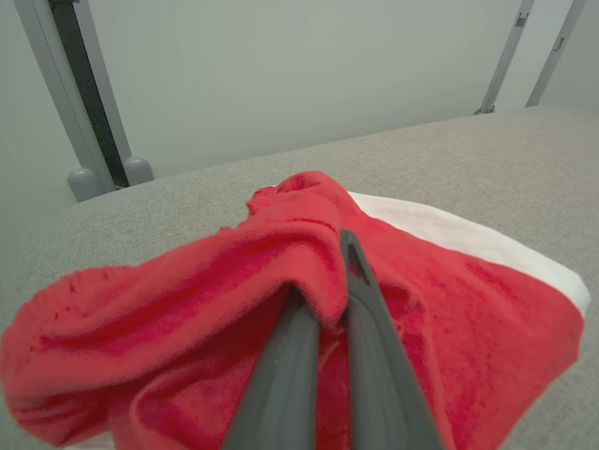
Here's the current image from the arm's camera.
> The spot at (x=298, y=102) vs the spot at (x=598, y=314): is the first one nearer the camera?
No.
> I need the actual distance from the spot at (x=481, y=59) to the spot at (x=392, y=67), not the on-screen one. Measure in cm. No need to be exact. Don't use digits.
Thirty-seven centimetres.
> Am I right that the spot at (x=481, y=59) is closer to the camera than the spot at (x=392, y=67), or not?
No.
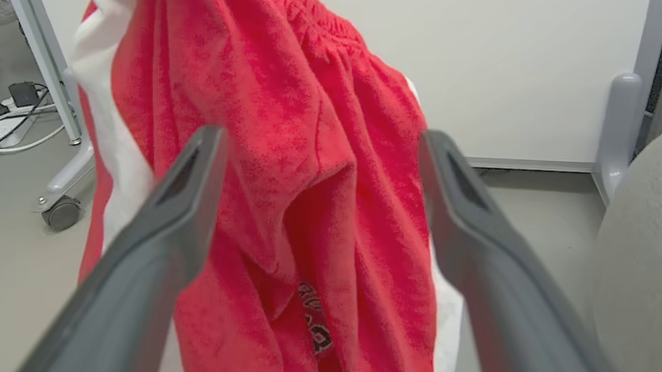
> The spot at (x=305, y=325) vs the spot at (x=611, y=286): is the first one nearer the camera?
Yes.
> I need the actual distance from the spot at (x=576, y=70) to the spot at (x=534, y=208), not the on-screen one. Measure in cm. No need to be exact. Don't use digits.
Twenty-five centimetres.
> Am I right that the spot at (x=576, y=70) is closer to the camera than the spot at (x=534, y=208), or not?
Yes.
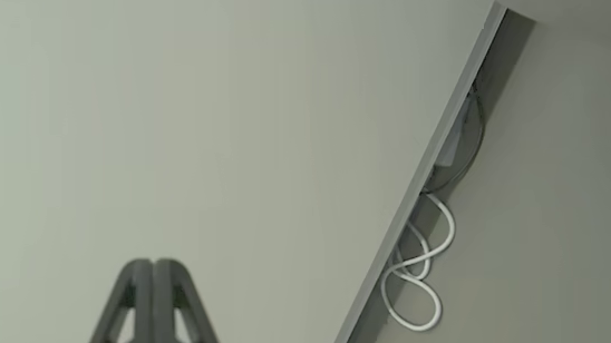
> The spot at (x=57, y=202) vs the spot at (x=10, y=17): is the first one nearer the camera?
No.
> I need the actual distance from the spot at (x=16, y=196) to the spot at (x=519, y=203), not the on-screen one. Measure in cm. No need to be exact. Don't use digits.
Sixty-five centimetres.
